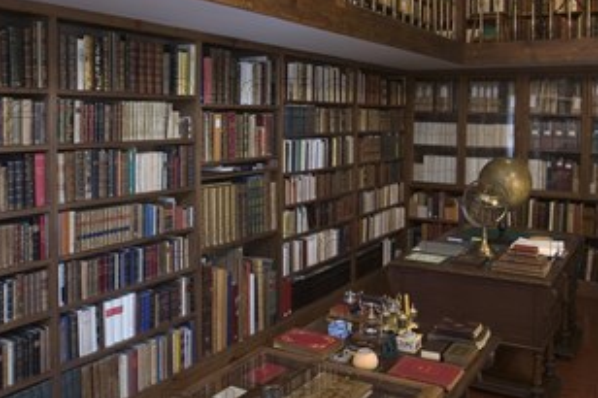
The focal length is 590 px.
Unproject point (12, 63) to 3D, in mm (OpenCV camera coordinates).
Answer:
(-1190, -576, 2547)

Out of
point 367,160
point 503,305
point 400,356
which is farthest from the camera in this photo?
point 367,160

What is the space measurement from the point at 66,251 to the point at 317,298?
2.22m

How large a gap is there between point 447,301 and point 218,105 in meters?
1.75

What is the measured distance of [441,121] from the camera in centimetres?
576

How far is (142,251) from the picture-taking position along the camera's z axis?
3.18m

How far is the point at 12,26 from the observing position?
8.62ft

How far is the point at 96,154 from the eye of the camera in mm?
2927

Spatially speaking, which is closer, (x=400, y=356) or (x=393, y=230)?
(x=400, y=356)

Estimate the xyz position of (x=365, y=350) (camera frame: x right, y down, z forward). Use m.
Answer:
(0.24, 0.53, 2.12)

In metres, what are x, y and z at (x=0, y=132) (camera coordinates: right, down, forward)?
(-1.22, -0.28, 2.55)

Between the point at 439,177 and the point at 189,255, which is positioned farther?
the point at 439,177

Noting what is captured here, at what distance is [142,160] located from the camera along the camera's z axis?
3148 millimetres

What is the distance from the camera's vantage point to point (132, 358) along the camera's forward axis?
3.16 metres

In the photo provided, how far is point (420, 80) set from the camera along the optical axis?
5817mm

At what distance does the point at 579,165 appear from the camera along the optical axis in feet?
16.8

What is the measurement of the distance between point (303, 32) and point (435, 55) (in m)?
1.55

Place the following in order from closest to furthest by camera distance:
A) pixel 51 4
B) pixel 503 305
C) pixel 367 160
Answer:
pixel 51 4 → pixel 503 305 → pixel 367 160

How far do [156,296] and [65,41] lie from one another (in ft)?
4.49

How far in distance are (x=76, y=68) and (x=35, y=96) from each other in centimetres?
21

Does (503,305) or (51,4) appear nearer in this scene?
(51,4)

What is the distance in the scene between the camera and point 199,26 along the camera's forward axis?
3074 millimetres

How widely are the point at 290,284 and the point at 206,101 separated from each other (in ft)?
4.94
